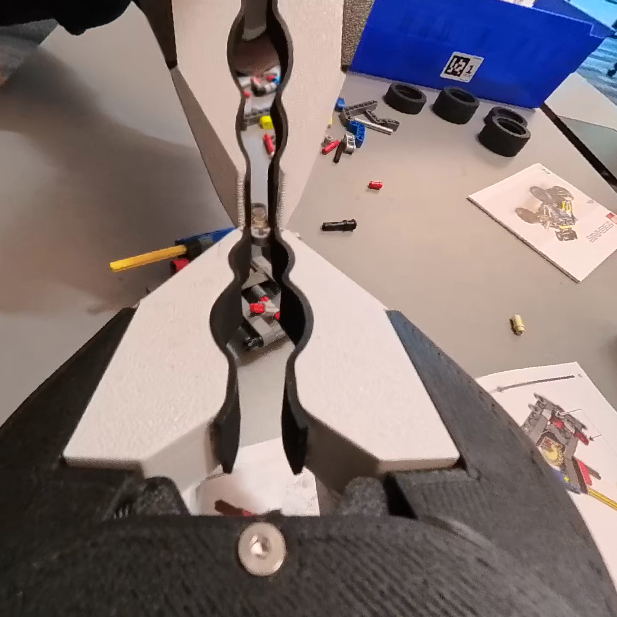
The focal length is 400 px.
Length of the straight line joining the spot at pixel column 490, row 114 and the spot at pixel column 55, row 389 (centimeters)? 52.3 centimeters
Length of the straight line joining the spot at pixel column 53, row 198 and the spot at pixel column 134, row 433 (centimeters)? 21.4 centimeters
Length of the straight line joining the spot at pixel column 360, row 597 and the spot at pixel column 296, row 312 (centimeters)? 6.1 centimeters
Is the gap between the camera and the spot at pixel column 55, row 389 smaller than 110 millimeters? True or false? true
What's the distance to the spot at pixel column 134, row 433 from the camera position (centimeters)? 6.7 centimeters
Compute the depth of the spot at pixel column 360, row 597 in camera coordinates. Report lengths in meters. 0.050 meters
